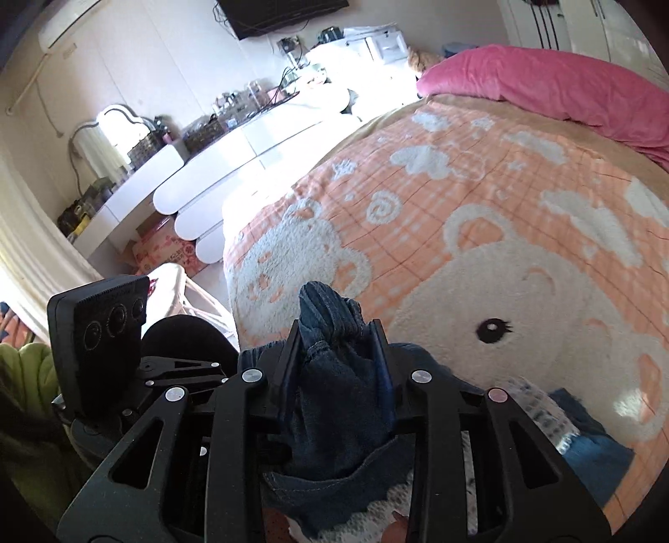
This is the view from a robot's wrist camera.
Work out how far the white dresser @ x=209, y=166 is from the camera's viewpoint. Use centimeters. 112.7 cm
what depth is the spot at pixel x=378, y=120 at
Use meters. 0.647 m
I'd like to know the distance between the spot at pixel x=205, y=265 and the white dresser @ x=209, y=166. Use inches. 25.1 in
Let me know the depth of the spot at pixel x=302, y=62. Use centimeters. 120.4 cm
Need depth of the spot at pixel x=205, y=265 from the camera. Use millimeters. 1477 mm
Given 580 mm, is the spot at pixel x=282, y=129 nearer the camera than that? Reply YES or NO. NO
